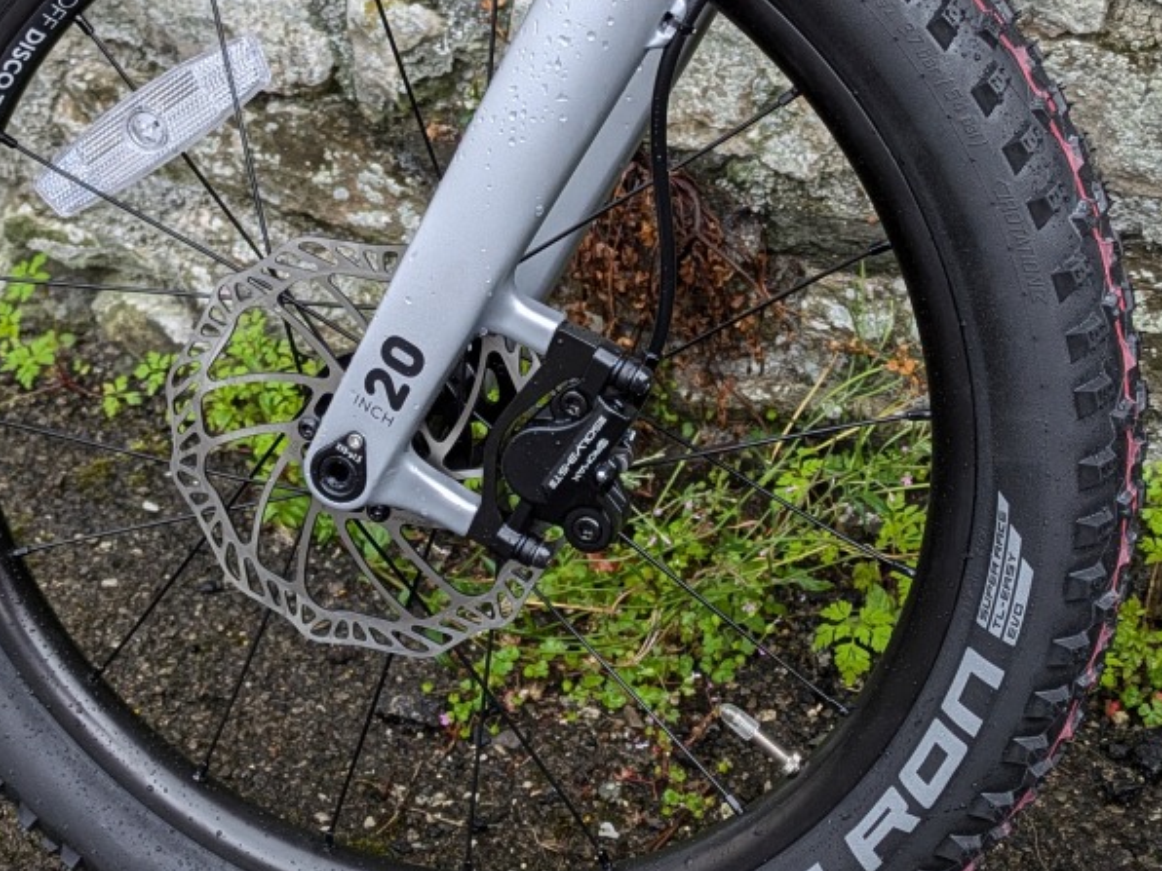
What depth would a depth sensor at the camera report for the surface at (18, 645) (centimeters)? Reply in plain English.
The estimated depth of the surface at (18, 645) from the camera is 81 centimeters.

What depth would a depth sensor at the camera report for the black brake caliper seen at (564, 449) (centimeters)? Reply in plain English.
The estimated depth of the black brake caliper seen at (564, 449) from the camera is 69 centimeters.

What depth would a depth sensor at the camera report for the surface at (780, 264) (centimeters)? Reply in plain English.
The estimated depth of the surface at (780, 264) from the camera is 101 centimeters.

